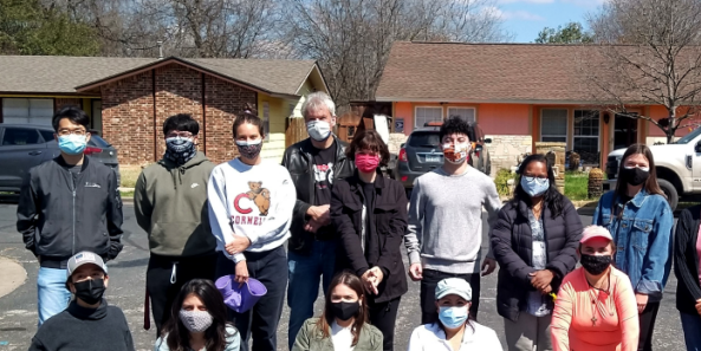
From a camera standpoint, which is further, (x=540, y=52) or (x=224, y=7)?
(x=224, y=7)

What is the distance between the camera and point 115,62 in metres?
34.2

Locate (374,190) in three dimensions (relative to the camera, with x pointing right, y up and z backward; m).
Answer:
(0.15, -0.10, -5.81)

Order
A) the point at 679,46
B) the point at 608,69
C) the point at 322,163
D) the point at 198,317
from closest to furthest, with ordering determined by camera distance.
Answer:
the point at 198,317 < the point at 322,163 < the point at 679,46 < the point at 608,69

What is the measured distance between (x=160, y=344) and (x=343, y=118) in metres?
28.3

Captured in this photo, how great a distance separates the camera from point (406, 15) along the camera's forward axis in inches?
1932

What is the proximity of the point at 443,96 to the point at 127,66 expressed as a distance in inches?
450

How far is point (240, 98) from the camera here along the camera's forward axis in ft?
95.3

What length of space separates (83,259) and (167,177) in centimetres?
127

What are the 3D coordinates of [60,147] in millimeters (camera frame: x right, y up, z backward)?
(-1836, 176, -6033)

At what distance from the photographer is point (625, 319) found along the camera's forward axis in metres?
4.80

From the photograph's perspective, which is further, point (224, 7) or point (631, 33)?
point (224, 7)

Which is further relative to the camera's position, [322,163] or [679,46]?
[679,46]

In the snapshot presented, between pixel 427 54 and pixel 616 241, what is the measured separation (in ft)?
91.9

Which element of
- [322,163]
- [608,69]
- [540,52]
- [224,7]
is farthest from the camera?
[224,7]

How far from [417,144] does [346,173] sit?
14628mm

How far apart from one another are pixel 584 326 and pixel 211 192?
2.39 meters

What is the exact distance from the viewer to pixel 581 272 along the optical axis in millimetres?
5002

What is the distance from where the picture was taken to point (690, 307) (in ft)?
17.0

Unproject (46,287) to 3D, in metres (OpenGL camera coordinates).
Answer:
(-1.91, -0.71, -5.93)

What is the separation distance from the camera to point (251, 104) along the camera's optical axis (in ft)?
94.7

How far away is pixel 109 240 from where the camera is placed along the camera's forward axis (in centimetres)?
621

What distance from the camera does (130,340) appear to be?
4966 mm
